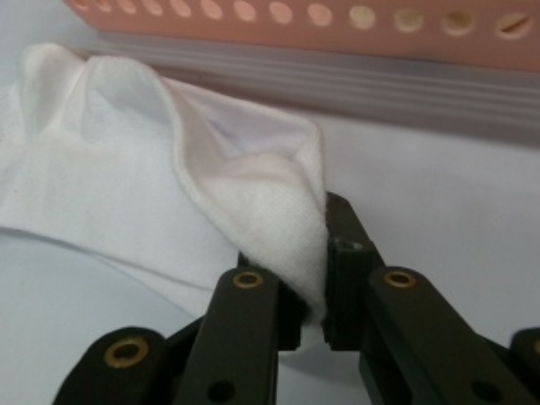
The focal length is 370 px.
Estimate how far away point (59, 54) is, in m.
0.178
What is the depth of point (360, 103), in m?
0.139
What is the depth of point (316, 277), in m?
0.083
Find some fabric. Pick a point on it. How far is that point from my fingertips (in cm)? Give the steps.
Where the fingertips would meet: pixel (301, 223), depth ≈ 11.2 cm
Fabric: pixel (103, 157), depth ≈ 15.1 cm
Ahead = object depth - fingertip depth = 15.1 - 11.2 = 3.9 cm
Right of the fingertips ≈ -7.9 cm
Down from the fingertips ≈ -2.5 cm
Distance = √(ahead² + right² + down²) = √(3.9² + (-7.9)² + (-2.5)²) = 9.2 cm
